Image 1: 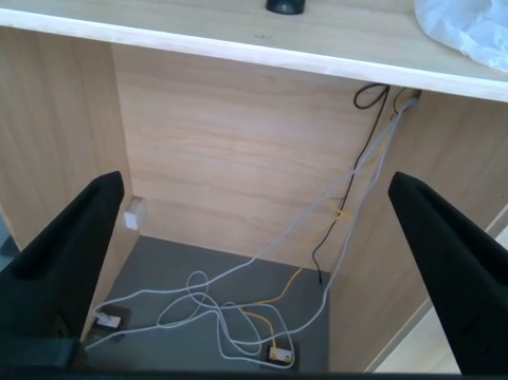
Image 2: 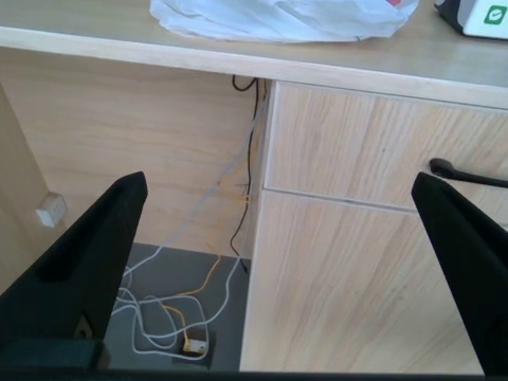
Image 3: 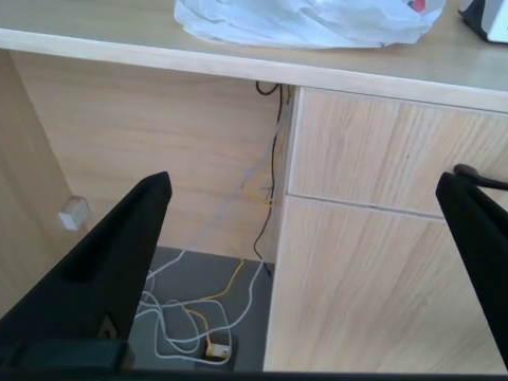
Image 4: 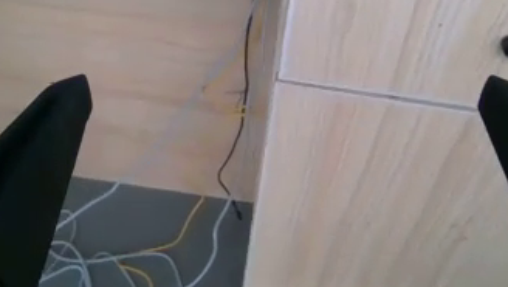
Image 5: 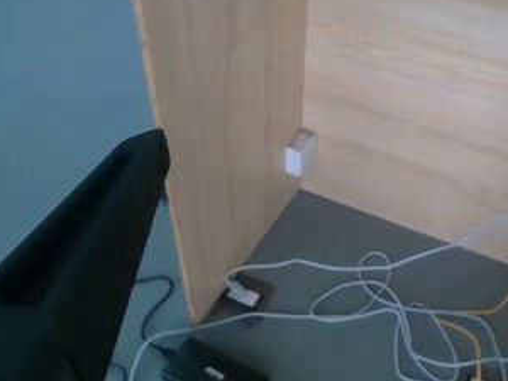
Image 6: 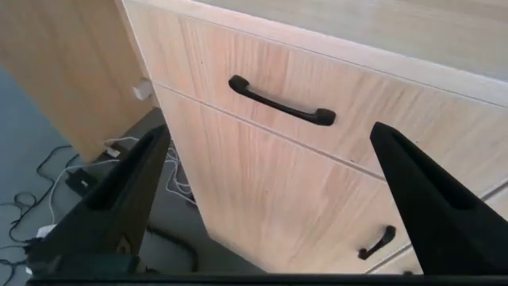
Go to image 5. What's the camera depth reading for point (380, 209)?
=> 135.0 cm.
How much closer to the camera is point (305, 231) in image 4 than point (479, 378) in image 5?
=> 53.0 cm.
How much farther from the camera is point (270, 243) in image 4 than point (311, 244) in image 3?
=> 15.1 cm.
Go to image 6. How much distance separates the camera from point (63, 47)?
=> 94.9 cm.
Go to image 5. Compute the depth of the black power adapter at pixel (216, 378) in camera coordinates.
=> 110.2 cm.
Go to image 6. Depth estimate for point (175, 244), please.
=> 100.6 cm.
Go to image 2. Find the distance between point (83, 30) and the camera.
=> 30.7 cm.
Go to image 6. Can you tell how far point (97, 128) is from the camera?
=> 122.7 cm.
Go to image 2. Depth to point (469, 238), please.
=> 9.9 cm.
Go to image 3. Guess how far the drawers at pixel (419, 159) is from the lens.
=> 31.0 cm.
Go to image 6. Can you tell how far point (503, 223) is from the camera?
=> 7.1 cm.
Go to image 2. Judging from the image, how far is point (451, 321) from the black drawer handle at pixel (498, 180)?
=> 27.4 cm.
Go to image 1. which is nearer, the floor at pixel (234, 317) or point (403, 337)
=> Point (403, 337).
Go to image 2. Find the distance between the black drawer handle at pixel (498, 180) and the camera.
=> 31.0 cm.
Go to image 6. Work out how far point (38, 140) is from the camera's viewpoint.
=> 135.5 cm.
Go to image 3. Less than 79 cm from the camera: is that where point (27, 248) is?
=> No.
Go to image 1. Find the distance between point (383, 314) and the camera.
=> 74.5 cm.
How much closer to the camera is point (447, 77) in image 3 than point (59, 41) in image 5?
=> 173.8 cm.
